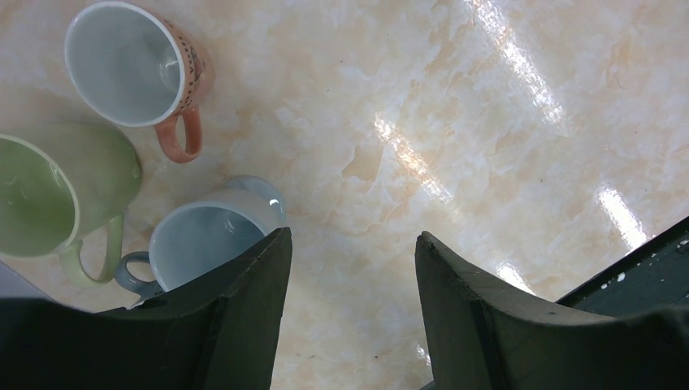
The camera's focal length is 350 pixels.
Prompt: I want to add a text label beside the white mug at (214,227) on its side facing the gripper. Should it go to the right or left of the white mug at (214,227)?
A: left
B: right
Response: B

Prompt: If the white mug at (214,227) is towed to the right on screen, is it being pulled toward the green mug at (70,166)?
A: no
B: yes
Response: A

